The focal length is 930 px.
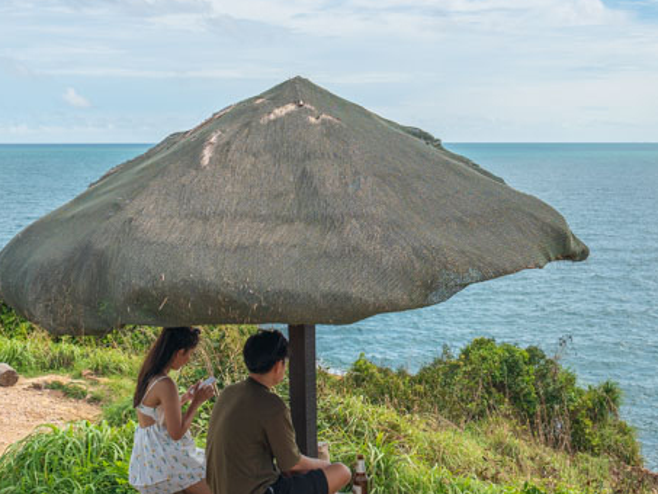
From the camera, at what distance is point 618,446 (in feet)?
59.5

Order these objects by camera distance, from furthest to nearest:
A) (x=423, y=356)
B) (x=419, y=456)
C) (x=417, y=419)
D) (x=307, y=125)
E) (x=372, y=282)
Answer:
1. (x=423, y=356)
2. (x=417, y=419)
3. (x=419, y=456)
4. (x=307, y=125)
5. (x=372, y=282)

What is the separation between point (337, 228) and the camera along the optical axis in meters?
4.64

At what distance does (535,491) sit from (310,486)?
257 centimetres

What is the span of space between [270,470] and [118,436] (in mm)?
3970

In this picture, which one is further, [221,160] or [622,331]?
[622,331]

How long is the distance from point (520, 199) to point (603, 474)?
1106 centimetres

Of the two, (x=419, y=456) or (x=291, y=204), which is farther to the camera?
(x=419, y=456)

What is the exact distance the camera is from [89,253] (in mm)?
4780

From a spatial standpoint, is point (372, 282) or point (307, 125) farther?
point (307, 125)

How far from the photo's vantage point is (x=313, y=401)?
595 centimetres

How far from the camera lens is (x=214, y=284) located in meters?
4.43

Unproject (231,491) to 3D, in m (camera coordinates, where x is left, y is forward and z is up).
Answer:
(0.51, 5.21, -1.33)

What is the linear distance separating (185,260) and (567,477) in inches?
328

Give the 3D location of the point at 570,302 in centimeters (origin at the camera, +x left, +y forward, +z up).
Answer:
(-1203, 4516, -281)

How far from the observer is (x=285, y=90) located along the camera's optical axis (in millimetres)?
5543

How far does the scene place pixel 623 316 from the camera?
135 ft

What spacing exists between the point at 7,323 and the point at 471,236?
1421 centimetres

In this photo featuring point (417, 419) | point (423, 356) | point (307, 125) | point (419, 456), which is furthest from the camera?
point (423, 356)

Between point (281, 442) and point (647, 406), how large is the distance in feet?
79.7

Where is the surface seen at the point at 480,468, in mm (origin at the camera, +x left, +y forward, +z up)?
(-1686, 10220, -2479)

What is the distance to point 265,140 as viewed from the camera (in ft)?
16.9

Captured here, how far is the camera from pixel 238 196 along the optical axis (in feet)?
16.0
